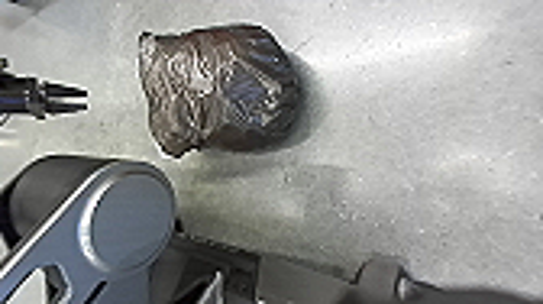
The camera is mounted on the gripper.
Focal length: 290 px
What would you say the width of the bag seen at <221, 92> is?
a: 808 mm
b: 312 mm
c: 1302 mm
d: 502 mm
b
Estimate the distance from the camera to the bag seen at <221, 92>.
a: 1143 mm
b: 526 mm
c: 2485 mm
b
